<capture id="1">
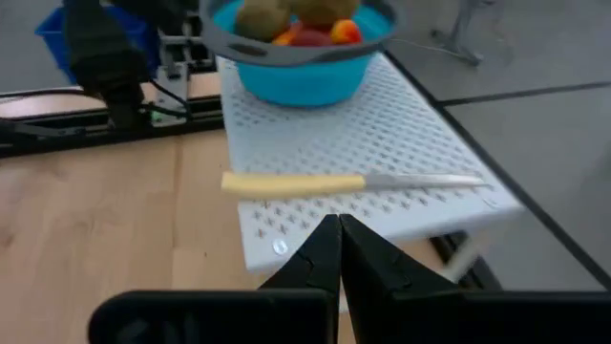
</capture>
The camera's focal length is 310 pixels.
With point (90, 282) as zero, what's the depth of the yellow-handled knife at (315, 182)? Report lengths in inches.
Approx. -3.2 in.

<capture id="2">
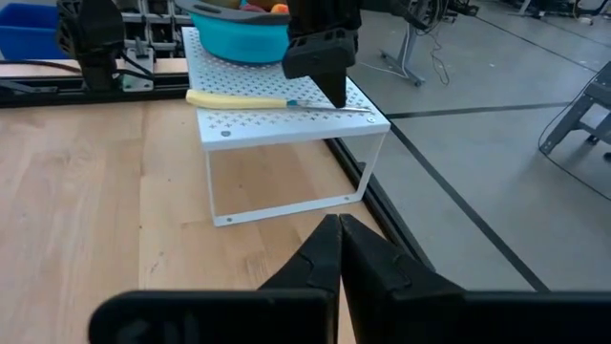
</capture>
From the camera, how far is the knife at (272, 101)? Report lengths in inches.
Approx. 13.9 in.

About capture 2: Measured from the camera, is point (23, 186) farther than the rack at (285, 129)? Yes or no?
Yes.

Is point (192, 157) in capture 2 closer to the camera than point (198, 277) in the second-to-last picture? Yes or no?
No.

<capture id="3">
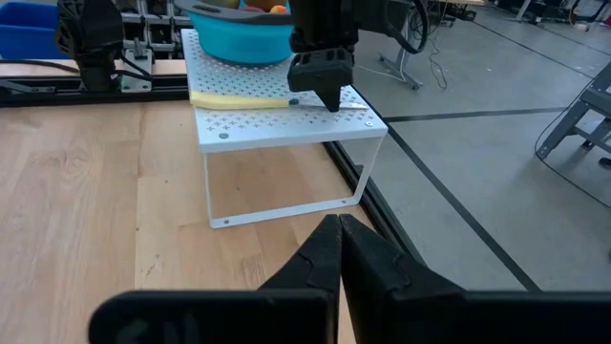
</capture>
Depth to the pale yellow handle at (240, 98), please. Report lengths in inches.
Approx. 13.7 in.

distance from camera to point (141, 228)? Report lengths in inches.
Approx. 14.8 in.

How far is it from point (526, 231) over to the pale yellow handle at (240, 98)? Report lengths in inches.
Approx. 76.4 in.

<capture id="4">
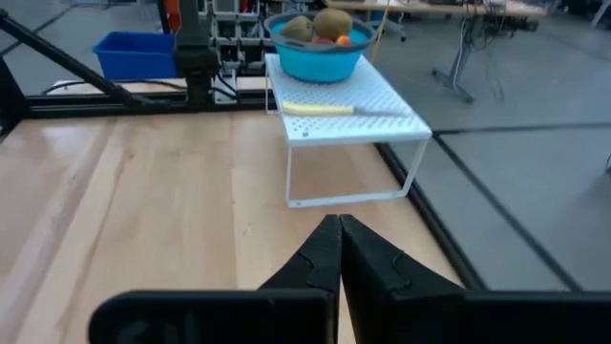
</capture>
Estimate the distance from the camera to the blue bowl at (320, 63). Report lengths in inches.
Approx. 19.6 in.

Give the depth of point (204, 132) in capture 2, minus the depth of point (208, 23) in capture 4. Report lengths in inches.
-65.9 in.

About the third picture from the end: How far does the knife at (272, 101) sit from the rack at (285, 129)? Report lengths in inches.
Approx. 1.7 in.

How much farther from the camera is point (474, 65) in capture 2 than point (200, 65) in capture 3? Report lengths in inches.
121.4 in.

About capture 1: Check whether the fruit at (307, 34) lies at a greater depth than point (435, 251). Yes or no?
No.

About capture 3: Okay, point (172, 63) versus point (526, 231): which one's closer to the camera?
Point (172, 63).

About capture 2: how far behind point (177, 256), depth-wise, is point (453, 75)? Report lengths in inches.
Approx. 113.3 in.

